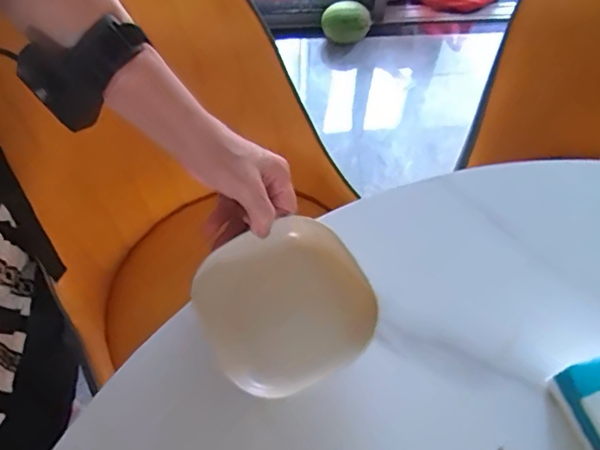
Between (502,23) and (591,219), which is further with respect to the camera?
(502,23)

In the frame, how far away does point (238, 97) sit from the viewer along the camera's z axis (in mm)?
755

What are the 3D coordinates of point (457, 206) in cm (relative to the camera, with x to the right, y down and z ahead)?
(16.8, -2.0, 56.7)

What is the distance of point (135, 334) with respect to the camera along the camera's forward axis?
3.294ft

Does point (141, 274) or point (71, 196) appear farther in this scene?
point (141, 274)

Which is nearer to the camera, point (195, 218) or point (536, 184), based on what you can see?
point (536, 184)

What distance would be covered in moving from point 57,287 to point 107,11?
0.455 meters

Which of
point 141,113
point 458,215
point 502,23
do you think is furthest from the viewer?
point 502,23

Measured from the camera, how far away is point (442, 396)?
0.469 metres

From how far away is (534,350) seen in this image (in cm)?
48.0

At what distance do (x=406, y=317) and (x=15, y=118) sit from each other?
52.6cm

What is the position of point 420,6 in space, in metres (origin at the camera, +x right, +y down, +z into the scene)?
(0.478, -0.868, 2.111)

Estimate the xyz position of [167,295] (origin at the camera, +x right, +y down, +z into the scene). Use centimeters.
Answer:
(-25.6, 13.6, 102.8)

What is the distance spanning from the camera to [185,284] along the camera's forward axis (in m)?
1.040

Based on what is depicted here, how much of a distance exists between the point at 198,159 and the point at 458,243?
0.275m

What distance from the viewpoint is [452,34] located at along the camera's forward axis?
206.1 cm

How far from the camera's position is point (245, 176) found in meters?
0.445

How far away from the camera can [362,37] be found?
180.6 cm

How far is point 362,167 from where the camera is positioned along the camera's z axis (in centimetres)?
160.6

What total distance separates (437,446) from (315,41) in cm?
165.8

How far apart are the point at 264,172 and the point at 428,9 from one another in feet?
6.247

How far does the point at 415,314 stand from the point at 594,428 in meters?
0.172

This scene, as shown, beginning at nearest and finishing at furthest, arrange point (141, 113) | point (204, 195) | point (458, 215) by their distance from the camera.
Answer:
point (141, 113) < point (458, 215) < point (204, 195)
